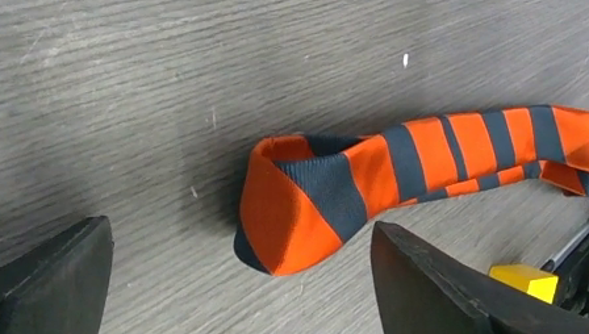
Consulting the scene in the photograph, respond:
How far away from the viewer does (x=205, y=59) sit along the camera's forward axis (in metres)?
0.163

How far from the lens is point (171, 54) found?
0.154 metres

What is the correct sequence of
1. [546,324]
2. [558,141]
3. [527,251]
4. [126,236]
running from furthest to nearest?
[527,251]
[558,141]
[126,236]
[546,324]

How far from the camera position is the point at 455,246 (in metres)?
0.314

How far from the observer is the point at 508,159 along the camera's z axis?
1.030 ft

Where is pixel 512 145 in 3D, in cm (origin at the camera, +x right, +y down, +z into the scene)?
(11.5, -1.2, 31.2)

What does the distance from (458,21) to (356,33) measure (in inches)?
2.93

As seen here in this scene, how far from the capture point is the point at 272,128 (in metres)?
0.190

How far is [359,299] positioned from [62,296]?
163mm

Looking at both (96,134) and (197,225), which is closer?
(96,134)

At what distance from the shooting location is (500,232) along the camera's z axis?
355 millimetres

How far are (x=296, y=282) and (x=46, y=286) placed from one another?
0.413ft

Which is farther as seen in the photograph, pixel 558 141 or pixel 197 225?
pixel 558 141

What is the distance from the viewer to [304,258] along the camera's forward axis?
168 millimetres

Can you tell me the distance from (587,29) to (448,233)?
0.616 feet

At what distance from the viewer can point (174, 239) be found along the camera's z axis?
0.169 metres

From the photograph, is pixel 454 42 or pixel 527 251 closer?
pixel 454 42

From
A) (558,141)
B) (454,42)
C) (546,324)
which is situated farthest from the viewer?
(558,141)

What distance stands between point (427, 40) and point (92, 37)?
15.7 centimetres

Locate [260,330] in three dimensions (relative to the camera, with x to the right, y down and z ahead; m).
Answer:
(-0.013, 0.060, 0.209)

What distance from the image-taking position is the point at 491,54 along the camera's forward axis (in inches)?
11.64

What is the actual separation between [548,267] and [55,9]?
0.407m

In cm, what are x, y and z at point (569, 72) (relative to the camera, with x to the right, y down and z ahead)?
(17.9, -6.1, 38.4)
